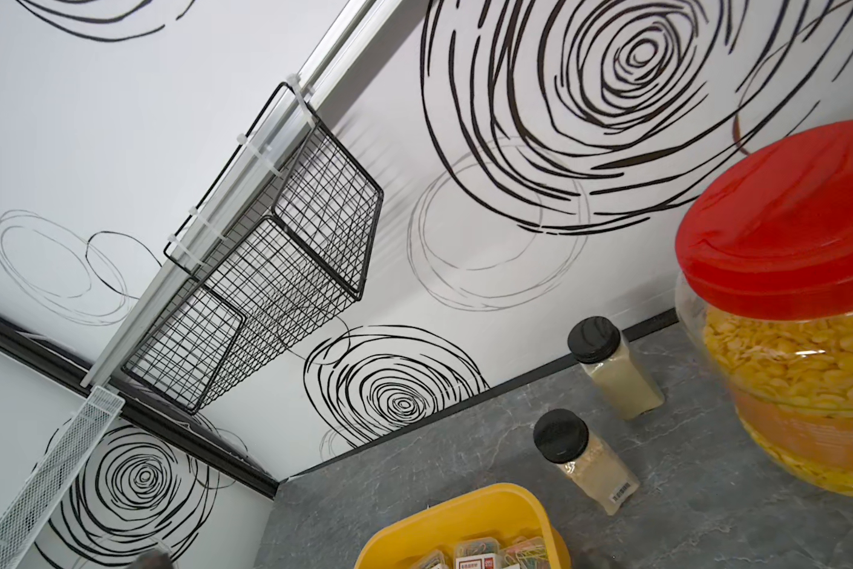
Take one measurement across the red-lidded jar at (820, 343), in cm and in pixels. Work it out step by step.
Real span ~ 21.4 cm
Edge pixels: (820, 127), (820, 486)
Span in pixels = 486 - 127 = 359 px
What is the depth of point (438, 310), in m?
0.547
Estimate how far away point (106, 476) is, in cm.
74.1
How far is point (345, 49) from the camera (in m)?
0.328
